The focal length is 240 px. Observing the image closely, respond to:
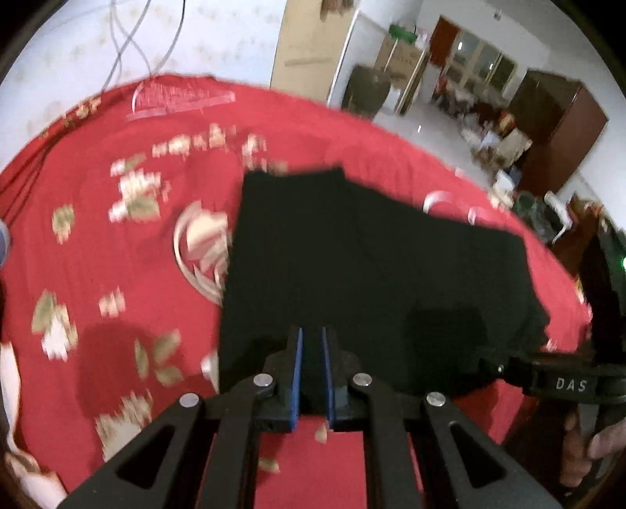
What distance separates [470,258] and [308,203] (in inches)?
7.47

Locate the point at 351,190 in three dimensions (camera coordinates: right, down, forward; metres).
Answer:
(0.043, -0.079, 0.232)

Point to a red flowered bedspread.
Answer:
(98, 234)

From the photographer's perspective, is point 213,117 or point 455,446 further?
point 213,117

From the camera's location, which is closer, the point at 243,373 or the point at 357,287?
the point at 243,373

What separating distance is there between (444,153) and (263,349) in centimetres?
256.8

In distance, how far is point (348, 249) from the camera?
0.198 meters

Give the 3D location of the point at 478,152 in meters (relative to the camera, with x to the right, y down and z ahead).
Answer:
(2.035, -1.390, 2.104)

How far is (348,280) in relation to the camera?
0.183m

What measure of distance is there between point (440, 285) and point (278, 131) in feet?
0.893

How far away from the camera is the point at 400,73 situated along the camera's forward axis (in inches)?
70.71

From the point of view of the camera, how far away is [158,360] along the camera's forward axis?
0.425 feet

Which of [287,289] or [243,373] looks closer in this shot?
[243,373]

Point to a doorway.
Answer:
(308, 42)

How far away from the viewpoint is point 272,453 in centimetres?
11.8

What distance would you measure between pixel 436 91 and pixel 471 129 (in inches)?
53.38

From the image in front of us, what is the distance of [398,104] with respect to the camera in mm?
2060

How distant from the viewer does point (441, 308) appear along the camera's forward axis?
18.8cm

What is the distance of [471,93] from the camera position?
9.137ft
